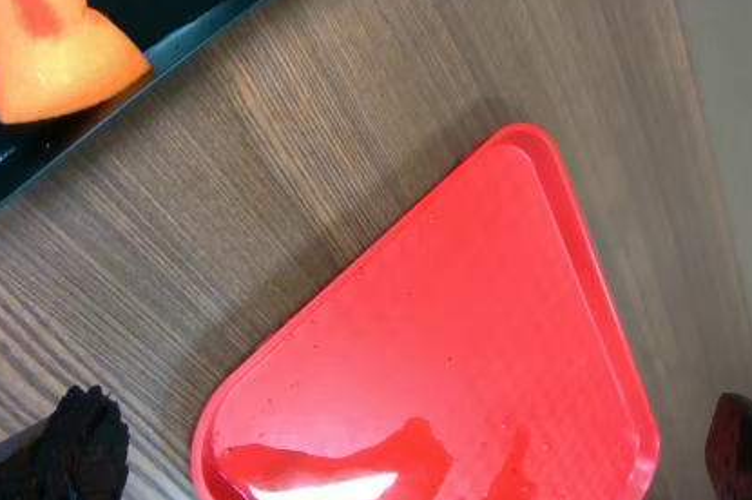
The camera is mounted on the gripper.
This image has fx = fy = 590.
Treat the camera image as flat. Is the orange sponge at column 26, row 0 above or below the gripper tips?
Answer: above
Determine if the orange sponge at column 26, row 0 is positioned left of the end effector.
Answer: yes
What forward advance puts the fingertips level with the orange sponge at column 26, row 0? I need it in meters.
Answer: 0.135 m
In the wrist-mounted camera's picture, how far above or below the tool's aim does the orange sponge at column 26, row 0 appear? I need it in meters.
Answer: up 0.052 m
